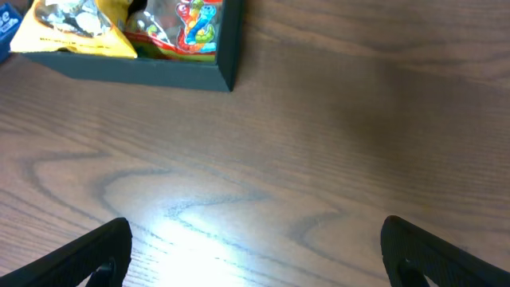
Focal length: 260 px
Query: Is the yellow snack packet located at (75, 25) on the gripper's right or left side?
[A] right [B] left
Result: [B]
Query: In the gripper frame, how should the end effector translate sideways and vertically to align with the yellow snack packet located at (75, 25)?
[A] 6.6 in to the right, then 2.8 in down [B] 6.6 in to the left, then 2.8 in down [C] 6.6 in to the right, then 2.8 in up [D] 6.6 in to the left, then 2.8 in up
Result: [D]
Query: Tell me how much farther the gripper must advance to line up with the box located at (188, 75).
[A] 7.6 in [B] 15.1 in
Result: [A]
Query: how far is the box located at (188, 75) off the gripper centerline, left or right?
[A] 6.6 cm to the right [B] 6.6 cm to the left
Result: [B]
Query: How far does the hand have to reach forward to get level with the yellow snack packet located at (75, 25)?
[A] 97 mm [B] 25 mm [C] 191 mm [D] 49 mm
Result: [C]
